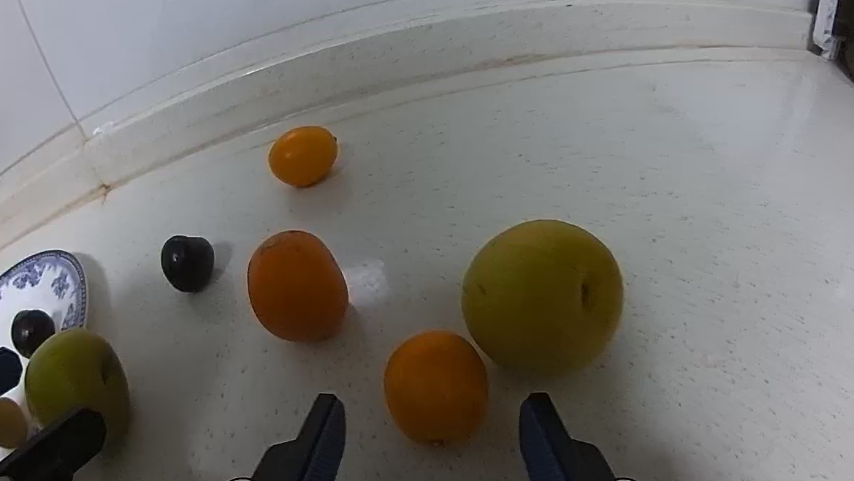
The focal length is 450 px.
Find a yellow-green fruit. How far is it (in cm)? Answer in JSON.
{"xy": [544, 286], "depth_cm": 11.4}
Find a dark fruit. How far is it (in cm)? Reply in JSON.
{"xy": [188, 256], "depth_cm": 18.2}
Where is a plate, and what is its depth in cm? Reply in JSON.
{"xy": [50, 279], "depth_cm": 21.3}
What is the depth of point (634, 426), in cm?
12.7
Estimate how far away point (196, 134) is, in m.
0.286
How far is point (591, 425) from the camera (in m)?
0.130
